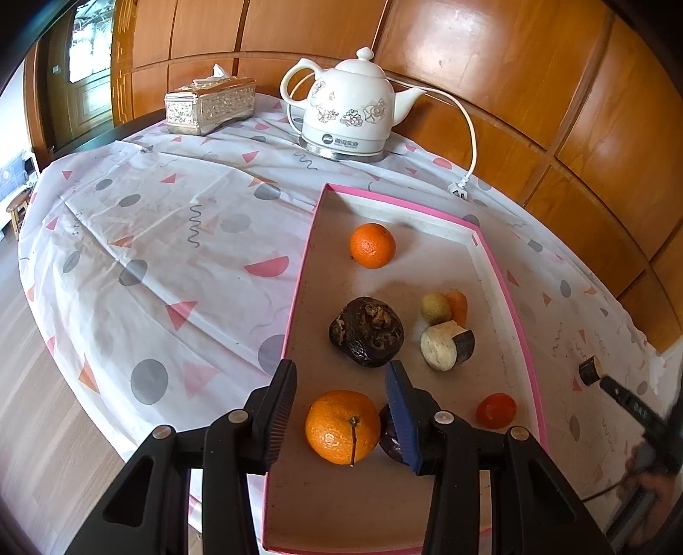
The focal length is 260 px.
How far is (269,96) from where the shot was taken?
1.594ft

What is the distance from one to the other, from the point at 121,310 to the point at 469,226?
0.36m

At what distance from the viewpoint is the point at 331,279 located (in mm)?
212

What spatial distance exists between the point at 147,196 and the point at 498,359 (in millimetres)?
421

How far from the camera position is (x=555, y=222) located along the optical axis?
38.7 cm

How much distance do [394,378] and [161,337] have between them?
15.3 centimetres

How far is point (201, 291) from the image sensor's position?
0.18 metres

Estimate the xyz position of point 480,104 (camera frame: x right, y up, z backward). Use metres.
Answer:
(0.256, 0.350, -0.327)

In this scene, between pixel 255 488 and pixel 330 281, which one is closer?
pixel 255 488

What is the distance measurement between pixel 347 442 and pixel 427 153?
1.600ft

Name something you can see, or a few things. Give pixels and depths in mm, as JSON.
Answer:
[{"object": "small yellowish fruit", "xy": [436, 308], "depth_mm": 189}, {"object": "smaller orange", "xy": [372, 246], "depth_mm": 205}, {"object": "white kettle", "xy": [348, 113], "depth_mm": 313}, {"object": "eggplant chunk", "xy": [446, 345], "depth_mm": 164}, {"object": "big orange", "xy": [343, 427], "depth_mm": 113}, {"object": "patterned tablecloth", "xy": [170, 256], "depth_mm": 193}]

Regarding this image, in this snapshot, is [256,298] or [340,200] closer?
[256,298]

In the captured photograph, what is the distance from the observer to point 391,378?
0.10 meters

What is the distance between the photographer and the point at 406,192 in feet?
1.01

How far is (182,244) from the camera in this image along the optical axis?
0.674 ft

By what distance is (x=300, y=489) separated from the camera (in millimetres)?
115

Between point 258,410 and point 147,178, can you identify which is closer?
point 258,410

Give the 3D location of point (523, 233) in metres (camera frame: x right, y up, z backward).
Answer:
(0.330, 0.115, -0.375)
